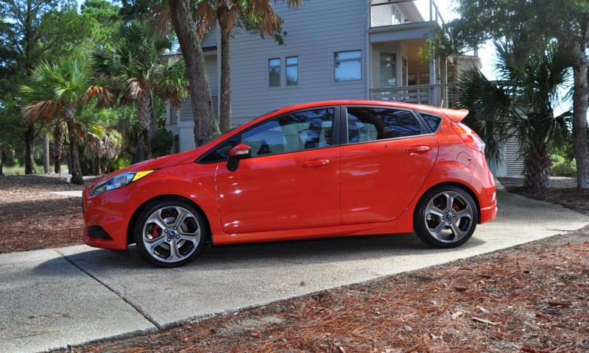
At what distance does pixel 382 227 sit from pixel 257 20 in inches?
526

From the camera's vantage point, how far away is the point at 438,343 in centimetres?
292

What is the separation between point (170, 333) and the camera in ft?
11.0

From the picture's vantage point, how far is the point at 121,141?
100ft

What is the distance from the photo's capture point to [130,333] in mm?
3324

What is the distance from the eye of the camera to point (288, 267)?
499 centimetres

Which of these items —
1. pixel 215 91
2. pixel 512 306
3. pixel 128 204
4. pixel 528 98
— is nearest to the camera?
pixel 512 306

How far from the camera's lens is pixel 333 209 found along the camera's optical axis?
5242 millimetres

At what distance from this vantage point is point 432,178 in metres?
5.42

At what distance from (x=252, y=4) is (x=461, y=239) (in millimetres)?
10716

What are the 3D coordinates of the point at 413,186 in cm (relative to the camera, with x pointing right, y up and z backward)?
(123, -10, -541)

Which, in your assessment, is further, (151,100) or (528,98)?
(151,100)

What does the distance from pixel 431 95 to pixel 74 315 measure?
15912 millimetres

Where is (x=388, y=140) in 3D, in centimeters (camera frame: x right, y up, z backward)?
(99, 37, -548)

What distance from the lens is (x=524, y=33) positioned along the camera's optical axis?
1121 cm

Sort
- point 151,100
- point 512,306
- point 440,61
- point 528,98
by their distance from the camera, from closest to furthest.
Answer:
point 512,306
point 528,98
point 440,61
point 151,100

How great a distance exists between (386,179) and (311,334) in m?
2.58

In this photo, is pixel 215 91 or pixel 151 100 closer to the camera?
pixel 151 100

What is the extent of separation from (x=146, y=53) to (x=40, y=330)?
15412 millimetres

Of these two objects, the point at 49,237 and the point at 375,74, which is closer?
the point at 49,237

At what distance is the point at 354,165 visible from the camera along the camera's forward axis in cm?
531

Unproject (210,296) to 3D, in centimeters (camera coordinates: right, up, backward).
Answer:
(-66, -93, -408)

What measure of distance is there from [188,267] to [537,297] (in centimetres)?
308
